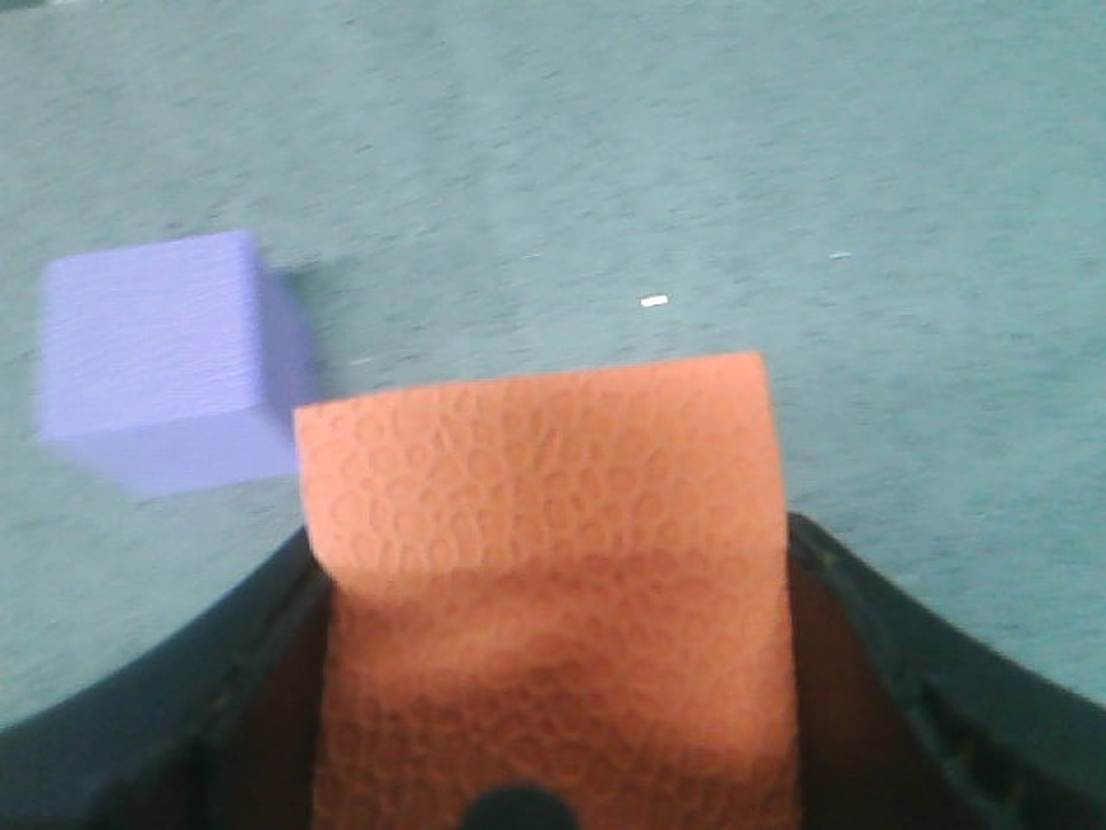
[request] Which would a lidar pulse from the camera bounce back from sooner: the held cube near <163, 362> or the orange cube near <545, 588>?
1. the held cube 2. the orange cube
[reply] 2
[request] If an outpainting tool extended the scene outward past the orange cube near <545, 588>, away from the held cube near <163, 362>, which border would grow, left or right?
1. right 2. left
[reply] 1
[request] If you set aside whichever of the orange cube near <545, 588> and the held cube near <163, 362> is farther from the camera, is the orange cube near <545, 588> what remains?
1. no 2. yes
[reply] 2
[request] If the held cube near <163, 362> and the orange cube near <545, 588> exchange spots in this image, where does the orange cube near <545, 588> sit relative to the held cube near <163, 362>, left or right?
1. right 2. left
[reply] 2
